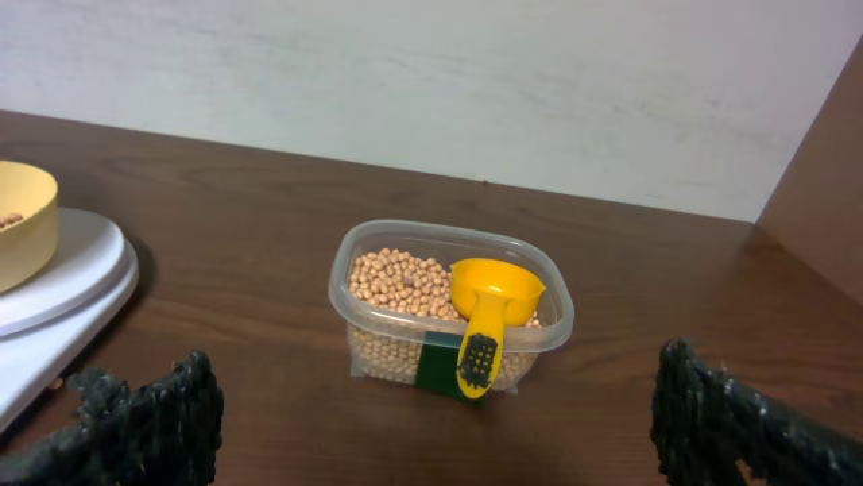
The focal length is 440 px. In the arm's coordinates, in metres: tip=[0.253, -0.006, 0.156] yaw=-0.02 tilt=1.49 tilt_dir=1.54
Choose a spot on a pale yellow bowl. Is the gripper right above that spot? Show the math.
Pale yellow bowl: at (28, 184)
Where the gripper would land: below the image
Gap right in the image ≈ -0.269 m
Gap up in the image ≈ 0.214 m
Image right, in the arm's axes = (cos(yaw), sin(yaw)) = (cos(-0.02), sin(-0.02)) = (1.000, -0.020)
Image up, in the arm's axes = (-sin(yaw), cos(yaw)) = (0.020, 1.000)
Move = gap right * image right + gap up * image up = -0.269 * (1.000, -0.020) + 0.214 * (0.020, 1.000) = (-0.265, 0.219) m
Goal = tip + move = (0.253, -0.006) + (-0.265, 0.219) = (-0.012, 0.213) m
Length of the move = sqrt((-0.265)^2 + 0.219^2) = 0.344 m
Lined up (within 0.02 m)? 0.344 >= 0.02, so no
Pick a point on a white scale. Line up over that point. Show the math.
White scale: at (61, 305)
Where the gripper would land: below the image
Gap right in the image ≈ -0.210 m
Gap up in the image ≈ 0.144 m
Image right, in the arm's axes = (cos(yaw), sin(yaw)) = (cos(-0.02), sin(-0.02)) = (1.000, -0.020)
Image up, in the arm's axes = (-sin(yaw), cos(yaw)) = (0.020, 1.000)
Move = gap right * image right + gap up * image up = -0.210 * (1.000, -0.020) + 0.144 * (0.020, 1.000) = (-0.207, 0.148) m
Goal = tip + move = (0.253, -0.006) + (-0.207, 0.148) = (0.046, 0.142) m
Length of the move = sqrt((-0.207)^2 + 0.148^2) = 0.254 m
Already lined up (within 0.02 m)? 0.254 >= 0.02, so no
